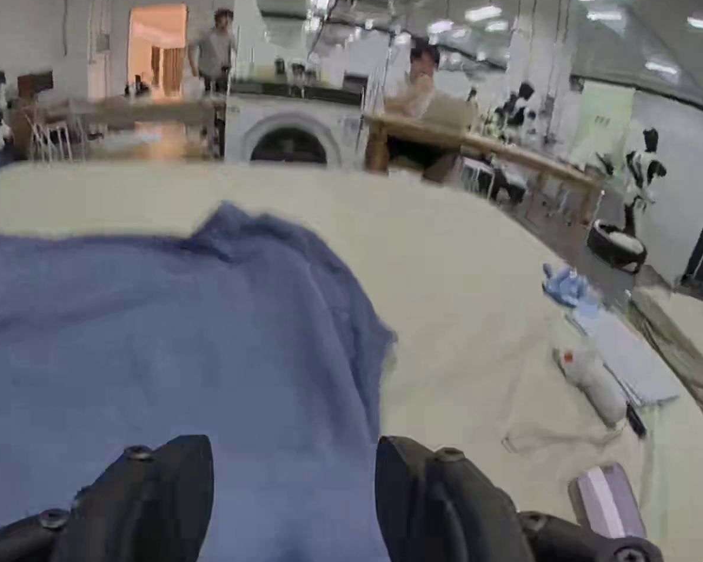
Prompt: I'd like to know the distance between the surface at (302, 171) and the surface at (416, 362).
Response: 75.2 cm

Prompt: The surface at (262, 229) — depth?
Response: 43.4 cm

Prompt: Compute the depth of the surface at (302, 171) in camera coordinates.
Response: 93.5 cm

